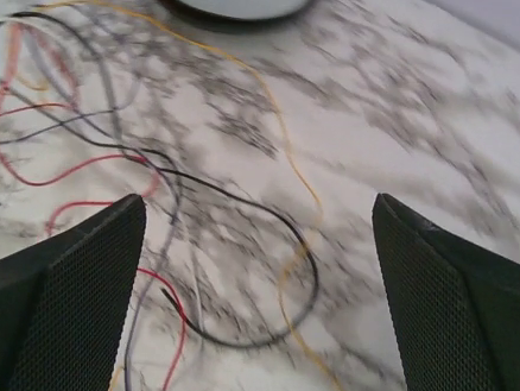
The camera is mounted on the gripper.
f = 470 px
For the fingers to line up with the round dark-rimmed dish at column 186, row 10, the hand should shift 8.1 cm to the left.
Looking down the gripper's axis, the fingertips are behind the round dark-rimmed dish by 35.5 cm.
